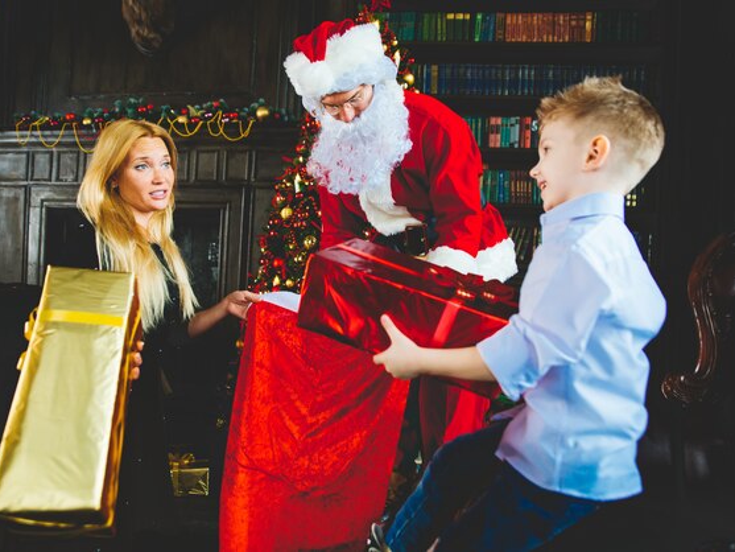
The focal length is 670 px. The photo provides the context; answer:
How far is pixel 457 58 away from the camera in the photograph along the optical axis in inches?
158

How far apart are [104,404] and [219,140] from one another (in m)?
2.86

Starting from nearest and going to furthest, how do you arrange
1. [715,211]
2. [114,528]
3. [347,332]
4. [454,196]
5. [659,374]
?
1. [347,332]
2. [114,528]
3. [454,196]
4. [659,374]
5. [715,211]

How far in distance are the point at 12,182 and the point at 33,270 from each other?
0.59 m

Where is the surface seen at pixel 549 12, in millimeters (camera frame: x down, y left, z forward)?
(-1541, -1066, 3915)

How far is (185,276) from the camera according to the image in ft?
6.80

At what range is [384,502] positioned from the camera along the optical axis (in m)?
1.78

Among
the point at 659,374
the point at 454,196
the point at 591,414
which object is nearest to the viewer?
the point at 591,414

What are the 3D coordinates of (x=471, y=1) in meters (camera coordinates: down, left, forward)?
(-1.63, -0.62, 3.98)

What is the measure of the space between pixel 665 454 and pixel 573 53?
2951 millimetres

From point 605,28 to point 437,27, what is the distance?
96 centimetres

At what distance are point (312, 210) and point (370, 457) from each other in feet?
6.52

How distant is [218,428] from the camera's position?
130 inches

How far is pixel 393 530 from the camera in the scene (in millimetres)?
1122

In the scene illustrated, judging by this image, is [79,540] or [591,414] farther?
[79,540]

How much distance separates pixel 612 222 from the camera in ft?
3.20

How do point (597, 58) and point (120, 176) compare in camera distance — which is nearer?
point (120, 176)

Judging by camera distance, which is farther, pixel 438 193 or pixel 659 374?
pixel 659 374

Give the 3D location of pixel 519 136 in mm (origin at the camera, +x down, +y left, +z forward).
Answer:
(-815, -888, 3915)

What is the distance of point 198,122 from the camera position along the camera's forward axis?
401 cm

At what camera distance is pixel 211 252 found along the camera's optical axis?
4.47 meters

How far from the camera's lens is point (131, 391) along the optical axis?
1720mm

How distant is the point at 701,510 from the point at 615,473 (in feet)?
1.96
